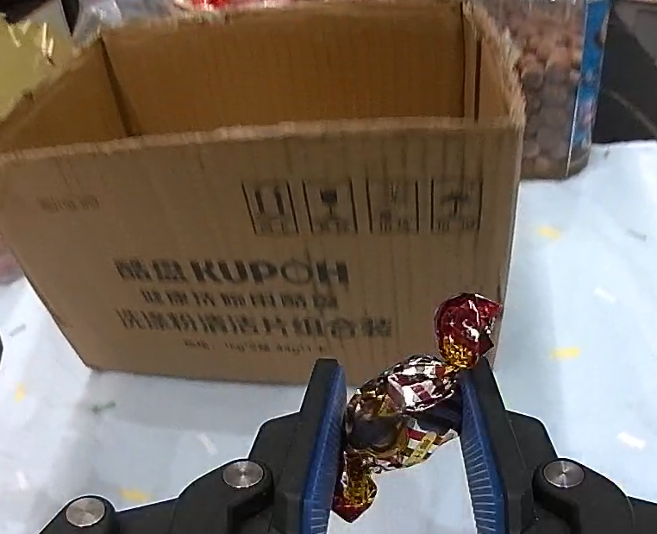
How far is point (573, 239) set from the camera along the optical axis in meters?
0.32

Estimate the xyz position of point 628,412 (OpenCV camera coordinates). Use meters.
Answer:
(0.146, 0.076, 0.227)

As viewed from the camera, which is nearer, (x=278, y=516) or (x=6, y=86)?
(x=278, y=516)

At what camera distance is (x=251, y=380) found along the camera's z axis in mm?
274

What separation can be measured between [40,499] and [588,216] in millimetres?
384

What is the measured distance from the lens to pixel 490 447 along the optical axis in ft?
0.27

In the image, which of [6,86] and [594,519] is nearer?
[594,519]

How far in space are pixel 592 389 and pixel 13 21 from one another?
5.654ft

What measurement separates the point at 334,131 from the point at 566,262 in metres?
0.21

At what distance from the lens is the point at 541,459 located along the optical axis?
0.08 metres

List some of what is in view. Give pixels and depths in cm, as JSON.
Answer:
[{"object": "pale cloth", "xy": [652, 327], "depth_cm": 25.9}, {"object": "red-and-gold foil candy", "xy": [410, 400], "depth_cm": 10.6}]

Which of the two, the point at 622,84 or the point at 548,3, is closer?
the point at 548,3

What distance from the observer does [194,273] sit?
21.7cm

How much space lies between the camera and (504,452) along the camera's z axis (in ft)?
0.26

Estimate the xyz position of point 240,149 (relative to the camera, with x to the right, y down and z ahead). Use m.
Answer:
(-0.029, -0.038, 0.170)

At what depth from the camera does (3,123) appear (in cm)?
21.7

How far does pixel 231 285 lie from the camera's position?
0.22m

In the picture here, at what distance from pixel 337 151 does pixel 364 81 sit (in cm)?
14.9
